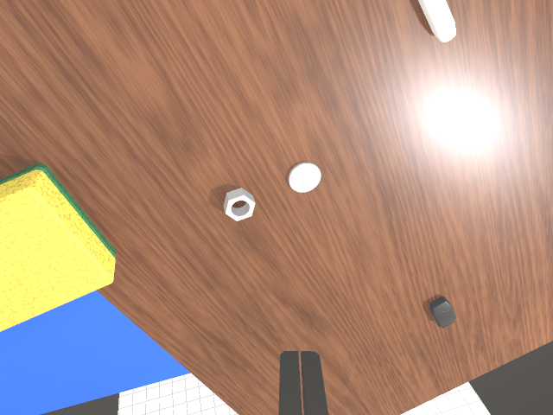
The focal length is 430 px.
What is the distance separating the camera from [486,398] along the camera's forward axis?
192.8 centimetres

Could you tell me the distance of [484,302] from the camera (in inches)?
14.68

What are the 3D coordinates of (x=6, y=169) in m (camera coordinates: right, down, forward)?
(-0.134, -0.019, 0.211)

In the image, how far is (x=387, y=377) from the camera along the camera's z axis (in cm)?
40.4

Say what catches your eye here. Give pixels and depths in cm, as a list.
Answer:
- plug (442, 312): 35.3 cm
- nut (240, 211): 25.3 cm
- coin (304, 177): 25.3 cm

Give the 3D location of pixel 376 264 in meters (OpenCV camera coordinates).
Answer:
(0.073, 0.042, 0.313)

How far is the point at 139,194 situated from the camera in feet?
0.774

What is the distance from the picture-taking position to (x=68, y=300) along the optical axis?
23.1cm

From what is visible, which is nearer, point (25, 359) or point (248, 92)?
point (248, 92)

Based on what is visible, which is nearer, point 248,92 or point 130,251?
point 248,92

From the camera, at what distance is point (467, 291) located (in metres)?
0.358

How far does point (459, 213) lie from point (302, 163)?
0.431ft

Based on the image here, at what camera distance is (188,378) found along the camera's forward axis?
29.04 inches

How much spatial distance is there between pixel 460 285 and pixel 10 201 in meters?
0.322

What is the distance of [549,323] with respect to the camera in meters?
0.420

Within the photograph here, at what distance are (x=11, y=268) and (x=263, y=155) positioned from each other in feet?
0.464

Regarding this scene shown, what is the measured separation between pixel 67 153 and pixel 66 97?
2.9 centimetres

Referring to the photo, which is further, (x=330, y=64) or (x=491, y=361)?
(x=491, y=361)
